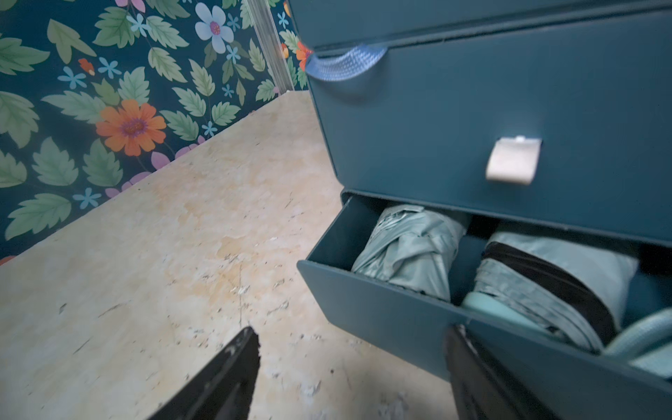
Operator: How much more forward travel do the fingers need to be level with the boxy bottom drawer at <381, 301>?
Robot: approximately 0.022 m
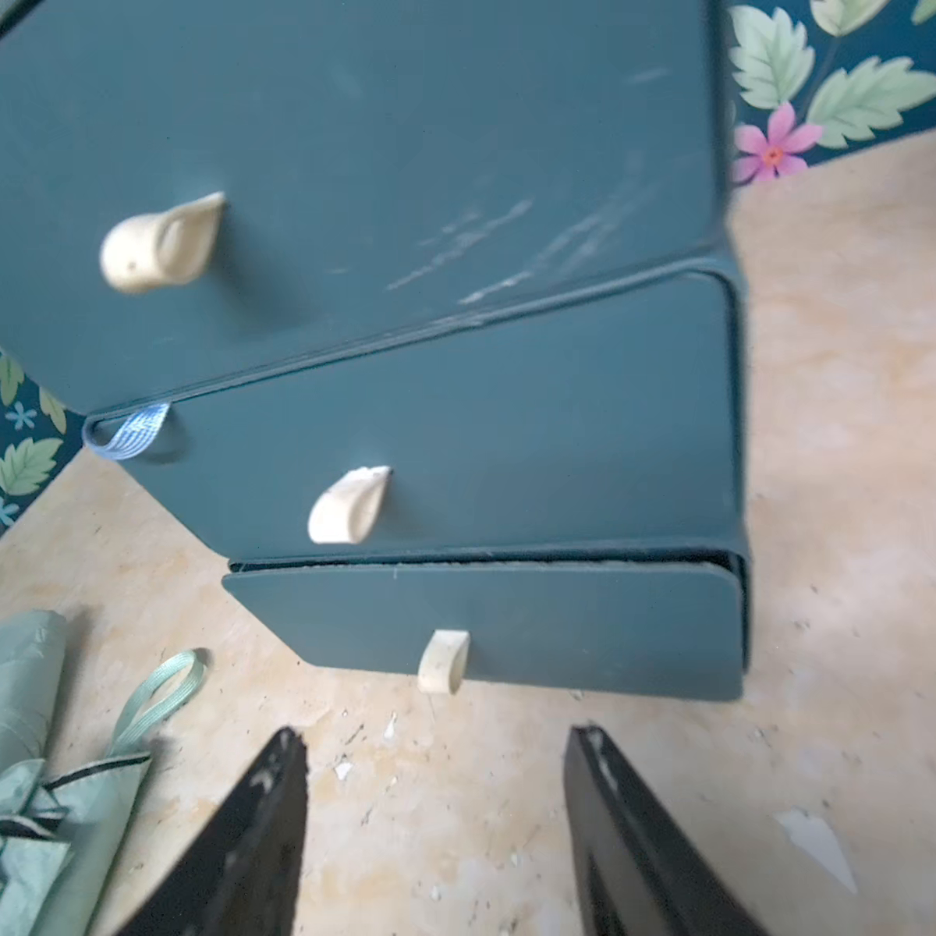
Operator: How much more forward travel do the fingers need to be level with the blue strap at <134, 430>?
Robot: approximately 0.074 m
